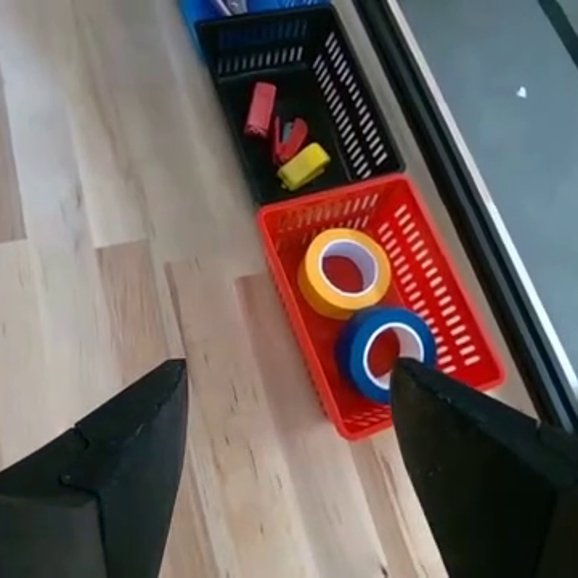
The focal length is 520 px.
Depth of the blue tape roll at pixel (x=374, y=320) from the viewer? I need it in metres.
0.329 m
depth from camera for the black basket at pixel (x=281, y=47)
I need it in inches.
16.6 in
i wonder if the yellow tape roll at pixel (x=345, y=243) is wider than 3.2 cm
yes
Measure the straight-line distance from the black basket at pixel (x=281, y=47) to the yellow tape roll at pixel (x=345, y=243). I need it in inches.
7.0 in
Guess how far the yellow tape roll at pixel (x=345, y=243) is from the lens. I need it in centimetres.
36.9 cm
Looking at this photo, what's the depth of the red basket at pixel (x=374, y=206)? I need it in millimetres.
377 mm
